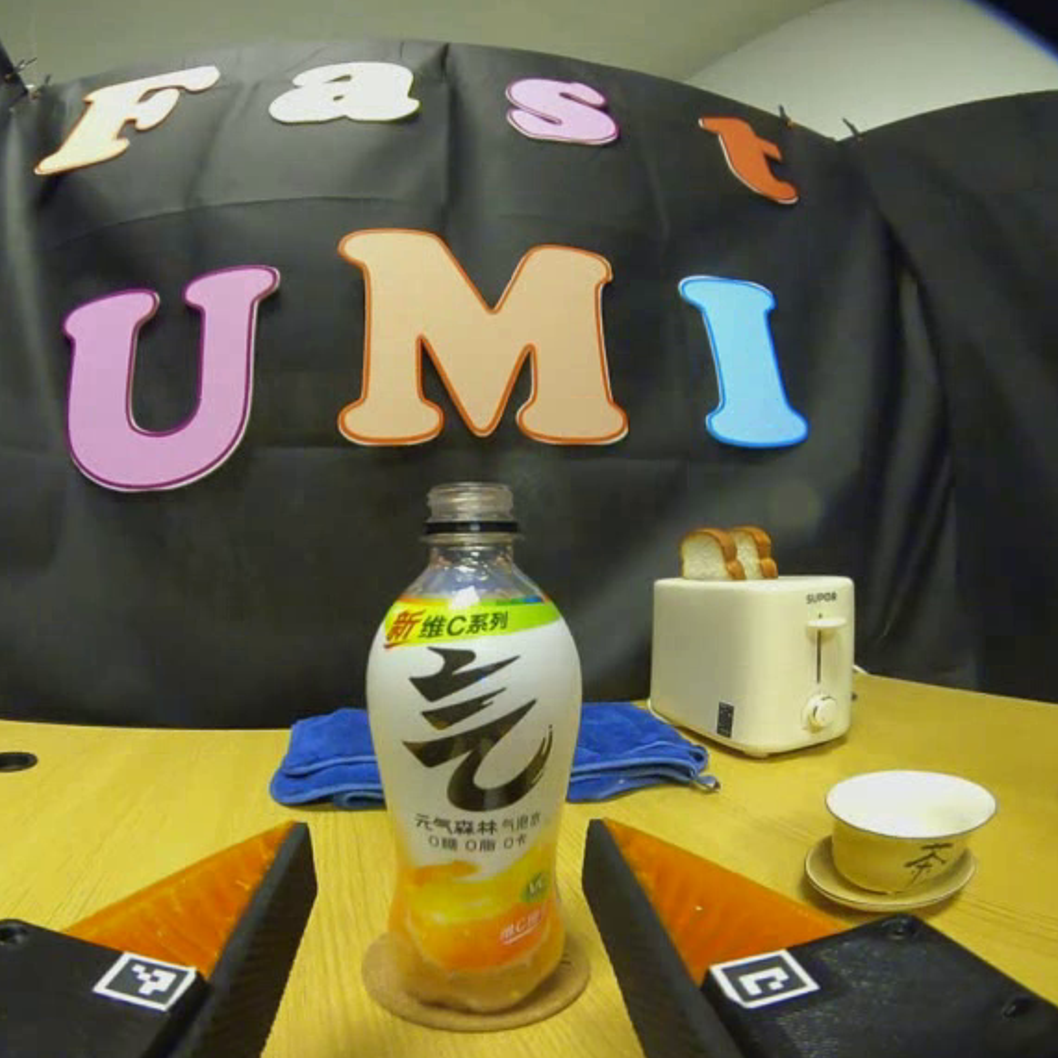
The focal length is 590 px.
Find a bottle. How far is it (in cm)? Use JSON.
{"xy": [471, 766], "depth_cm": 13.9}
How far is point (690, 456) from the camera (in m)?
0.78
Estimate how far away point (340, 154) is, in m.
0.68
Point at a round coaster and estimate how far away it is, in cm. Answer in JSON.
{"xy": [478, 1020], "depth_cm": 15.4}
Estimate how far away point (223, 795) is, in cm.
39.7
